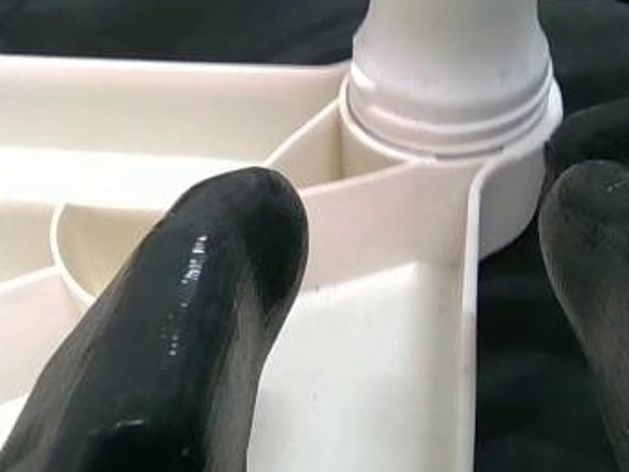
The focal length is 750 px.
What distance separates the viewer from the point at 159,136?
0.711 feet

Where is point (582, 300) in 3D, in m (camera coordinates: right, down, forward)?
(0.032, 0.008, 0.089)

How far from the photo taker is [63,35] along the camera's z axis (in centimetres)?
28.2

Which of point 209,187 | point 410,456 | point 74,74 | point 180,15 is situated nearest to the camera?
point 209,187

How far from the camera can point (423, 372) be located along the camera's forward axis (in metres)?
0.158

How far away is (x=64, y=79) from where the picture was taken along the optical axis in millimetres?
213

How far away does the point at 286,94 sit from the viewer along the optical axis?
0.207 metres

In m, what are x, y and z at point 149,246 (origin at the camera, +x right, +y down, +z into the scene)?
(-0.017, 0.001, 0.077)

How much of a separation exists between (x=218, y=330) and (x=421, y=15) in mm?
117

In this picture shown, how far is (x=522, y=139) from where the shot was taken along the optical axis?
0.171 meters

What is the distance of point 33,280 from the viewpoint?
0.531 feet

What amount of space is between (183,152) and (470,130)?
8.9cm

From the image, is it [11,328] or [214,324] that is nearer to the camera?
[214,324]

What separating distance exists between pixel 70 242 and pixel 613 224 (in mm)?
133

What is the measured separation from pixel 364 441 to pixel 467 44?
0.088 metres

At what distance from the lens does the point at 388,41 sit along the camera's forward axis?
6.72 inches

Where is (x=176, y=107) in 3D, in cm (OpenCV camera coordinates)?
(-3.9, -3.7, 21.2)

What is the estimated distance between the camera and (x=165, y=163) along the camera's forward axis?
216 mm

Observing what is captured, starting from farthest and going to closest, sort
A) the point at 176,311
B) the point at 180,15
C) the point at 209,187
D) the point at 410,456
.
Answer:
the point at 180,15 > the point at 410,456 > the point at 209,187 > the point at 176,311

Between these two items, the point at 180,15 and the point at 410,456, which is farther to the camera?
the point at 180,15

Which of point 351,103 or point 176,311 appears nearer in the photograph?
point 176,311

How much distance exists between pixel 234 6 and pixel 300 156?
12.6 centimetres

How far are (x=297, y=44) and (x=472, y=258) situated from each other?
132 millimetres
